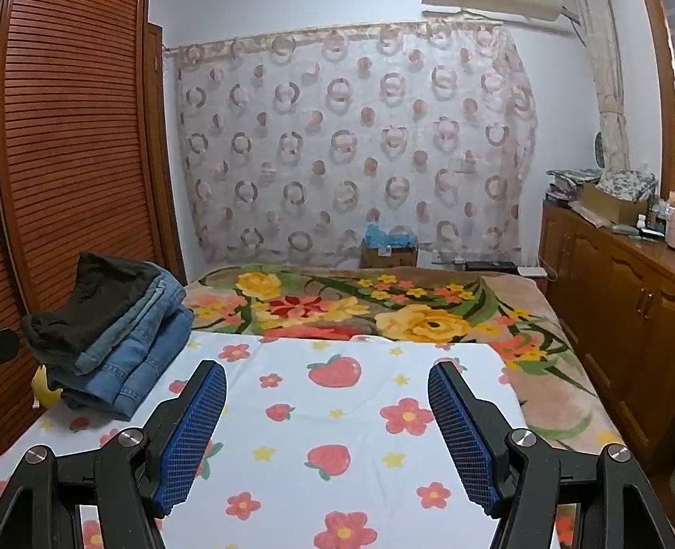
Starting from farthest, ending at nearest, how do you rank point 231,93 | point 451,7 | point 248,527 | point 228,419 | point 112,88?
point 231,93
point 451,7
point 112,88
point 228,419
point 248,527

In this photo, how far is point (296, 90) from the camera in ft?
6.458

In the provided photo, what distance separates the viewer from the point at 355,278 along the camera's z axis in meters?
1.502

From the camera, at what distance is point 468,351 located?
550 millimetres

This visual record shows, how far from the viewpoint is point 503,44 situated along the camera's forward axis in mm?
1687

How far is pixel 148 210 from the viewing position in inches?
50.29

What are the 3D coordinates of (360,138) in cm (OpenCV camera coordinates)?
(13.7, -79.3, 202.8)

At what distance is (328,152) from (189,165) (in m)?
0.944

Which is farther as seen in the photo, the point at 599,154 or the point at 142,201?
the point at 599,154

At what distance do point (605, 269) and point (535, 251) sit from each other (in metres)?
0.754

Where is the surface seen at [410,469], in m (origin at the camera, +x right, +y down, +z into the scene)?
(0.081, 0.212, 0.351)

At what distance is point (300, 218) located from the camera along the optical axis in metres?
2.240

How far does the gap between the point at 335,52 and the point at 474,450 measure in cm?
223.8

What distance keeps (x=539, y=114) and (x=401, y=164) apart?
95.1cm

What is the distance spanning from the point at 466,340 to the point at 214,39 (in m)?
2.278

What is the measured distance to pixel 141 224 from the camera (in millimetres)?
1235

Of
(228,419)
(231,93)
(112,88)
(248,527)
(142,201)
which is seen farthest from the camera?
(231,93)

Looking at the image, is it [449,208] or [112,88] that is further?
[449,208]

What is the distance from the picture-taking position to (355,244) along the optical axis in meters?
2.248

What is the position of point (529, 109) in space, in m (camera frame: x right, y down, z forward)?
(1.166, -0.995, 1.802)

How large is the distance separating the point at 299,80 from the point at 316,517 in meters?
2.170

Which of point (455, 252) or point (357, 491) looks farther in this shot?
point (455, 252)

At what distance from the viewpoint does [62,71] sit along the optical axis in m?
0.721
